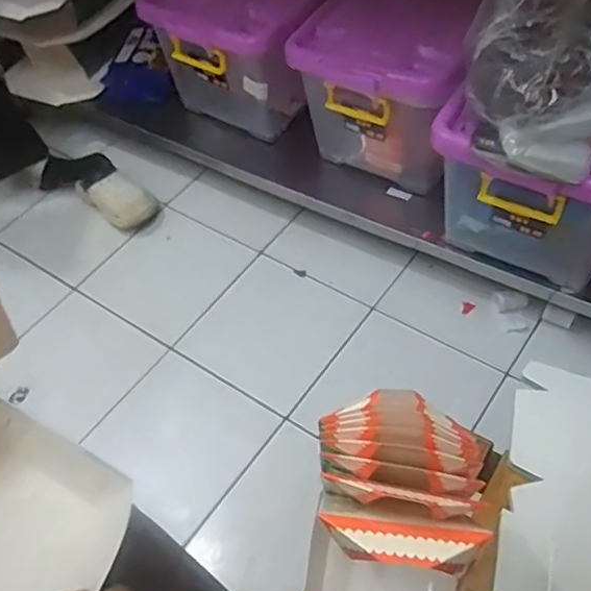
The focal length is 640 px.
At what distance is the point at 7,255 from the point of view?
1483 mm

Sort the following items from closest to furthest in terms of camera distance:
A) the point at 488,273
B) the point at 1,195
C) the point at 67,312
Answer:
the point at 488,273 < the point at 67,312 < the point at 1,195

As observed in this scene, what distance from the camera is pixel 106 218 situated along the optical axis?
1.477 meters

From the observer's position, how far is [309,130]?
55.78 inches

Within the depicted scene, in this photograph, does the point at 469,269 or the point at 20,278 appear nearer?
the point at 469,269

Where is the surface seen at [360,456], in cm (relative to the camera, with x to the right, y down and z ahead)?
(4.1, 10.2, 40.1)

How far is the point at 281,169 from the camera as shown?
1.460m

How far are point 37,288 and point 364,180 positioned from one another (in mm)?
742

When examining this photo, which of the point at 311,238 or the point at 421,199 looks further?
the point at 311,238

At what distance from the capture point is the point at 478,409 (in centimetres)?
110.4

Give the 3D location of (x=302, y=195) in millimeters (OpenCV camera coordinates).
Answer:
(17, -226, 1450)

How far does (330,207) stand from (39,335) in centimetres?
67.2

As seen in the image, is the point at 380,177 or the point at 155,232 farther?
the point at 155,232

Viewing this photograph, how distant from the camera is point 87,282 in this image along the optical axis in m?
1.418

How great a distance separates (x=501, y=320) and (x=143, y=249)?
789 mm

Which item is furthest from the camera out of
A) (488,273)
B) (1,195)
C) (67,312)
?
(1,195)

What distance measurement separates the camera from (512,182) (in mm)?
961

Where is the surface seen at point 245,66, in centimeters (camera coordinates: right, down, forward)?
(-10.6, -49.1, 139.0)

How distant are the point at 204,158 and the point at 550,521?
119.9 centimetres

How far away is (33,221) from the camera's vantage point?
1.527 m

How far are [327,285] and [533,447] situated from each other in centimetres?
78.2

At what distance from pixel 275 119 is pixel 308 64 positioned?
268mm

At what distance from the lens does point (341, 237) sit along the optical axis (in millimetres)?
1396
